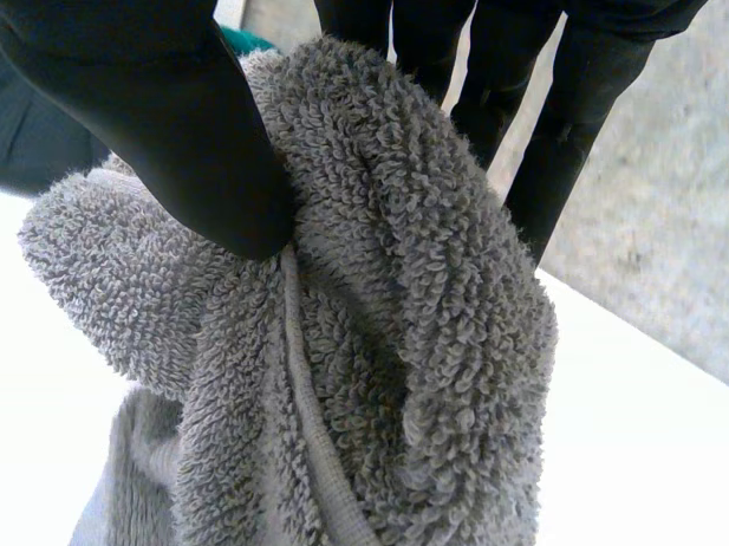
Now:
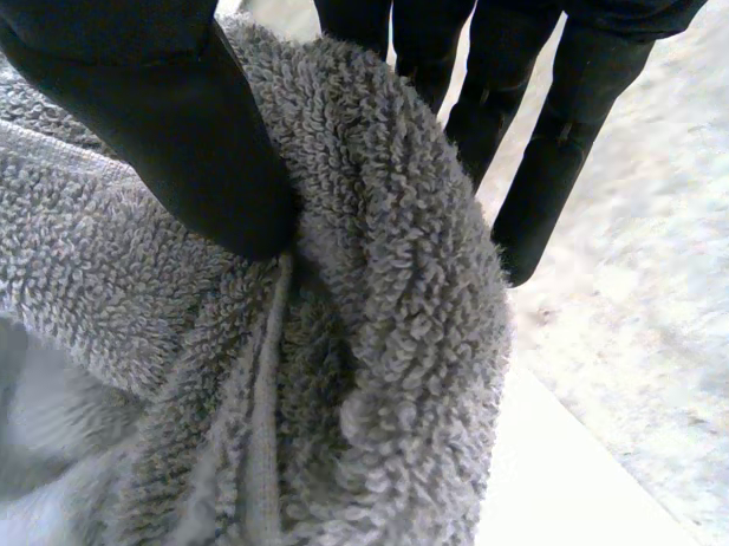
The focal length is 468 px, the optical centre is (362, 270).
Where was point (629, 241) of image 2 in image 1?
[721, 159]
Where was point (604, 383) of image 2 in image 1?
[722, 320]
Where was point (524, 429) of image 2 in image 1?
[646, 386]
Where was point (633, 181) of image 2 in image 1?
[714, 91]
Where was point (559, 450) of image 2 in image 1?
[691, 402]
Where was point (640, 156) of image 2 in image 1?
[718, 62]
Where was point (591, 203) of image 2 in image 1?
[667, 128]
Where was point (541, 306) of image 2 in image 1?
[630, 252]
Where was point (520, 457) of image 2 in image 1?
[653, 417]
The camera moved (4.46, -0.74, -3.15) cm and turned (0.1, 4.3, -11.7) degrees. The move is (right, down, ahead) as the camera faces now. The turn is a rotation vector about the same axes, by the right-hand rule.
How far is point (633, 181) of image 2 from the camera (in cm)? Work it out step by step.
In image 1: (714, 91)
Lens distortion: small
Corrected for the turn = (714, 91) rotated by (-0.1, -4.3, 11.7) degrees = (689, 169)
Parallax in x = 689 - 633 = 56 px
Pixels from centre = 689 - 362 = 327 px
Depth = (focal length × move right - pixels from centre × move ahead) / parallax = (468 × 4.46 - 327 × (-3.15)) / 56 = (2087.28 - (-1030.05)) / 56 = 3117.33 / 56 = 55.7 cm
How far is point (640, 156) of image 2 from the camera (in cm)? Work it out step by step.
In image 1: (718, 62)
Lens distortion: small
Corrected for the turn = (718, 62) rotated by (-0.1, -4.3, 11.7) degrees = (697, 143)
Parallax in x = 697 - 640 = 57 px
Pixels from centre = 697 - 362 = 335 px
Depth = (focal length × move right - pixels from centre × move ahead) / parallax = (468 × 4.46 - 335 × (-3.15)) / 57 = (2087.28 - (-1055.25)) / 57 = 3142.53 / 57 = 55.1 cm
